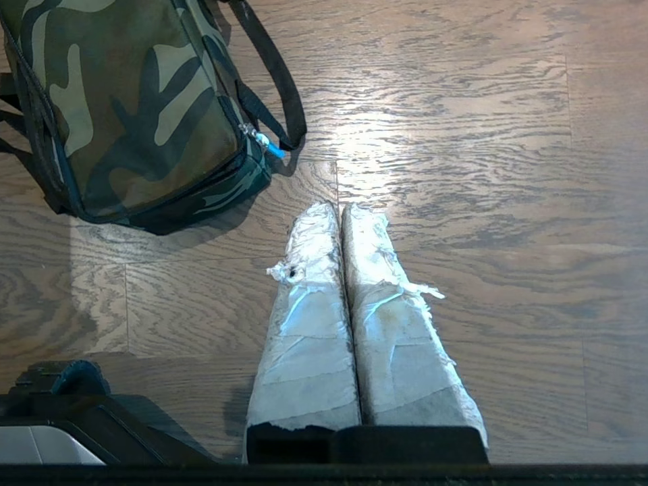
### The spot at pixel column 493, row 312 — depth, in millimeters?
572 millimeters or so.

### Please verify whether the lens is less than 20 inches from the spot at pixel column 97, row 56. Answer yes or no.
yes

